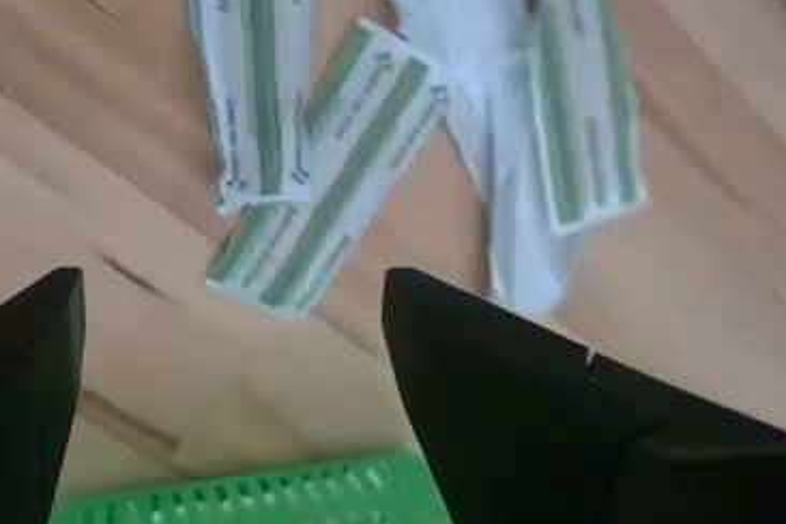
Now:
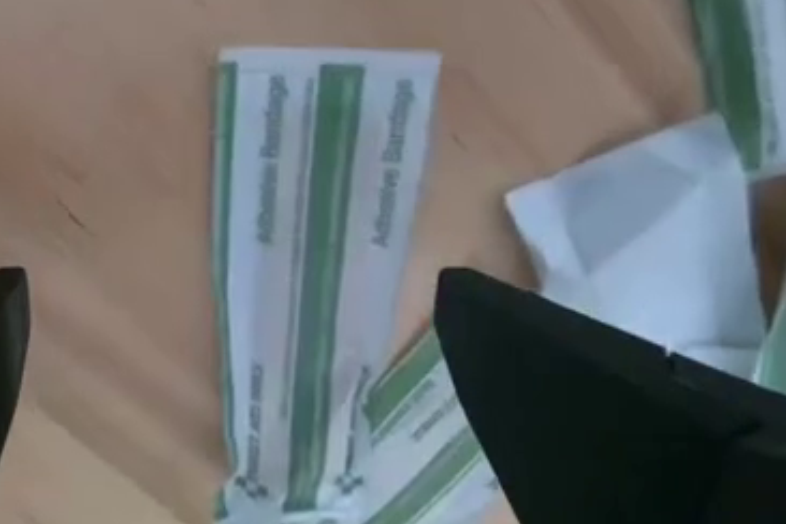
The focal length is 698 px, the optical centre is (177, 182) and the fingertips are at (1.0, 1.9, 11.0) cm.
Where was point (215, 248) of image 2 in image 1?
[192, 19]
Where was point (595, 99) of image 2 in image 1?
out of view
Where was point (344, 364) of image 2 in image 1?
[285, 91]
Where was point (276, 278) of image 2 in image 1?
[234, 36]
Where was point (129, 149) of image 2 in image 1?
out of view
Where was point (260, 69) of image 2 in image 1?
out of view
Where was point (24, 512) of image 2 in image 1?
[86, 239]
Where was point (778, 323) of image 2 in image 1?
[539, 24]
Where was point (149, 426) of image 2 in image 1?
[165, 156]
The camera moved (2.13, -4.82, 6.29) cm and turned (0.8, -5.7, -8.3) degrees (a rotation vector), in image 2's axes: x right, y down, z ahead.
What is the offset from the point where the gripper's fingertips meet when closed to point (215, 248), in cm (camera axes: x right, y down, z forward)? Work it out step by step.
Match in image 1: (192, 19)
Lens distortion: small
With the camera's turn undone = (192, 19) rotated by (-0.8, 5.7, 8.3) degrees = (284, 37)
Parallax in y = 37 - 248 = -211 px
Pixels from centre = 37 - 182 = -145 px
Depth = (focal length * move down - pixels from centre * move ahead) / parallax = (698 * (-4.82) - (-145) * 6.29) / (-211) = (-3364.36 - (-912.05)) / (-211) = -2452.31 / (-211) = 11.6 cm
Right of the camera = (x - centre x) * depth / focal length = (215 - 177) * 11.6 / 698 = 0.6 cm
Down from the camera = (y - centre y) * depth / focal length = (248 - 182) * 11.6 / 698 = 1.1 cm
From the fingertips = (right, down, depth) - fingertips = (0.6, 1.1, 11.6) - (1.0, 1.9, 11.0) = (-0.4, -0.8, 0.6) cm
Would the fingertips close on that exact spot? maybe
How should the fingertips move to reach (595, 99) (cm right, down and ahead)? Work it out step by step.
Match in image 1: out of view, so can't triangulate
Depth ~ 10.7 cm
Right of the camera = (x - centre x) * depth / focal length = (595 - 177) * 10.7 / 698 = 6.4 cm
Down from the camera = (y - centre y) * depth / focal length = (99 - 182) * 10.7 / 698 = -1.3 cm
From the fingertips = (right, down, depth) - fingertips = (6.4, -1.3, 10.7) - (1.0, 1.9, 11.0) = (5.4, -3.2, -0.3) cm
Would the fingertips close on that exact spot? no
